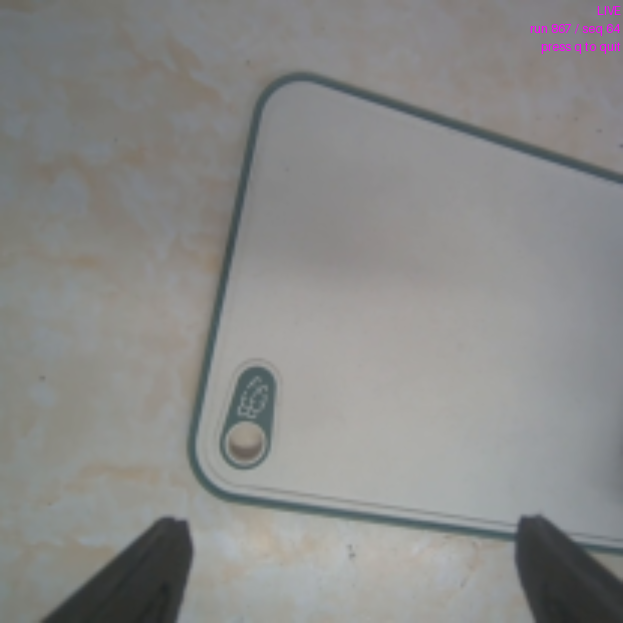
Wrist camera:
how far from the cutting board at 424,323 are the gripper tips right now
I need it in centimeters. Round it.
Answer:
18 cm
